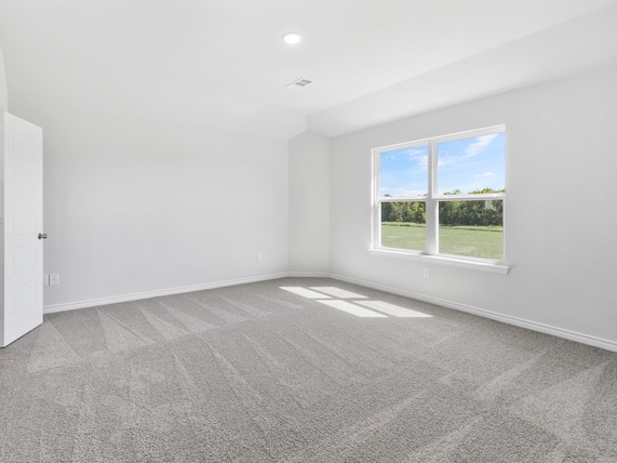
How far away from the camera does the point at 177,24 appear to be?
8.48 feet

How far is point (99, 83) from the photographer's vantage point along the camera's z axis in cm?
355

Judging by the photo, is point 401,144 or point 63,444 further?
point 401,144

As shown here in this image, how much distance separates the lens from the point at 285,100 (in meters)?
4.48

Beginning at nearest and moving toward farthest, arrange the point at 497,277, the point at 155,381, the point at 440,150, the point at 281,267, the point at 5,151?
the point at 155,381 → the point at 5,151 → the point at 497,277 → the point at 440,150 → the point at 281,267

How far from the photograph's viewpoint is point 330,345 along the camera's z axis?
9.59ft

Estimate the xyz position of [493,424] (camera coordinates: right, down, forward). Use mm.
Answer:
(1003, 1049, 1853)

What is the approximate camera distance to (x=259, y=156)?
5418 mm

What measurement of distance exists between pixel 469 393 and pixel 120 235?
4.02m

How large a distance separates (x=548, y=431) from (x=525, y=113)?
282 cm

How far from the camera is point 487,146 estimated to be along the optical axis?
3.80 m

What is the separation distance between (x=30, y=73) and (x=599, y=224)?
5421 mm

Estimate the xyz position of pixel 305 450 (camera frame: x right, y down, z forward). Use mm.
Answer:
(-17, 1061, 1624)

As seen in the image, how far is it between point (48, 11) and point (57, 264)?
8.31 feet

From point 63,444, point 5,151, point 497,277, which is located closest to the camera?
point 63,444

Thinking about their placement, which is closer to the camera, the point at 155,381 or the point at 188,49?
the point at 155,381

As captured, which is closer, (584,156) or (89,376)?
(89,376)

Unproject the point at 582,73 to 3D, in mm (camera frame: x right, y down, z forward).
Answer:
(2365, -1368, 2965)

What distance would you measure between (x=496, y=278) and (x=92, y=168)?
4.72m

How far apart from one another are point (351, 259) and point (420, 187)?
61.3 inches

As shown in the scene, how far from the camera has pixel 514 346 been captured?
9.58ft

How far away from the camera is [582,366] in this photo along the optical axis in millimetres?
2571

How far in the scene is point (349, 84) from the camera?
3.92 m
